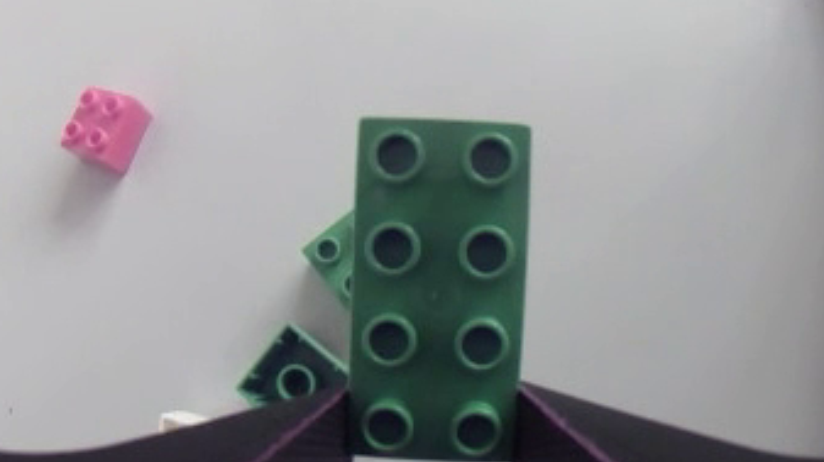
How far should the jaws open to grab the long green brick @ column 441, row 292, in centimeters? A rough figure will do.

3

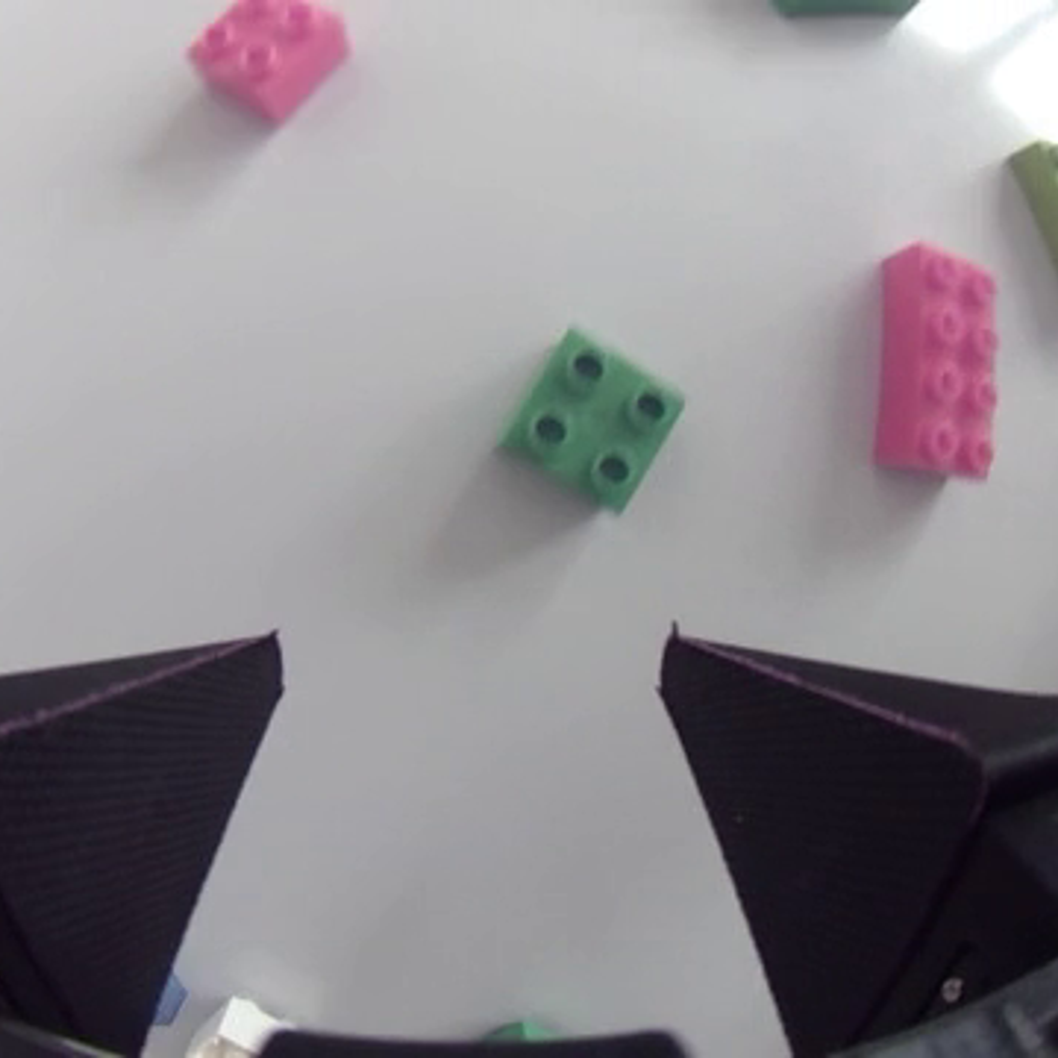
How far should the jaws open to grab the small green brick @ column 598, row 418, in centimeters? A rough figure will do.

3

